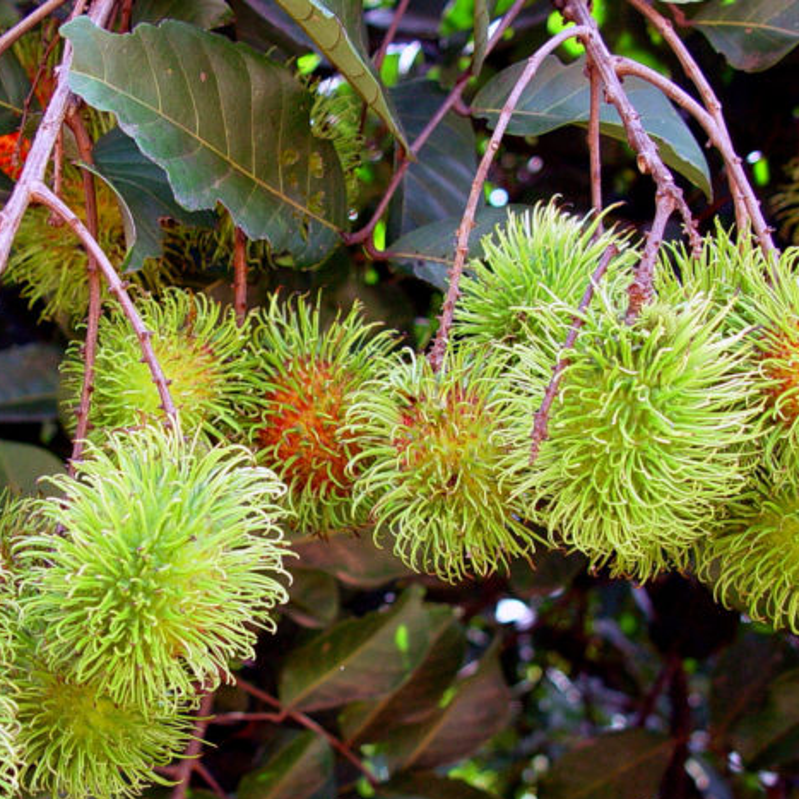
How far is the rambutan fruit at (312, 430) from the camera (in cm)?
46.2
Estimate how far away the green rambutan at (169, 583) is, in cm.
39.4
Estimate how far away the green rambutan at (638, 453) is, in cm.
40.0
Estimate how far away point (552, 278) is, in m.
0.441
